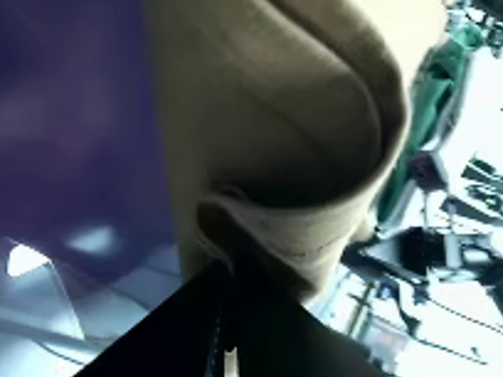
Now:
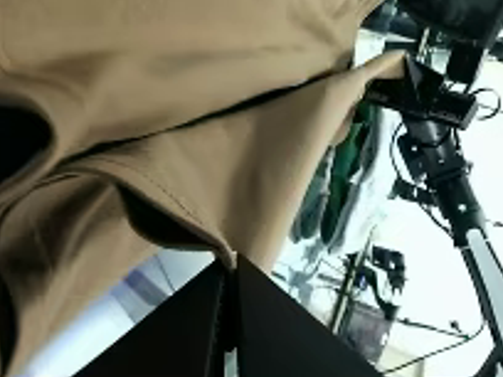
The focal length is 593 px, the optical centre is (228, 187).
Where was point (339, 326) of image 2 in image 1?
[355, 335]
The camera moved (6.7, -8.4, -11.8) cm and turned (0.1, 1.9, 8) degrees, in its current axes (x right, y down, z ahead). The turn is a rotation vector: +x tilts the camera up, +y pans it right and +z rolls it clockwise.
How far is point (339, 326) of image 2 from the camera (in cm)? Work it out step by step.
Same point in image 1: (355, 335)
Lens distortion: small
Corrected for the turn = (355, 335) rotated by (-0.1, -1.9, -8) degrees = (354, 317)
Shift in x = 354 - 339 = 15 px
Pixels from centre = 354 - 228 = 126 px
Depth = (focal length · move right - pixels from centre · move ahead) / shift = (593 · 6.7 - 126 · (-11.8)) / 15 = (3973.1 - (-1486.8)) / 15 = 5459.9 / 15 = 364.0 cm
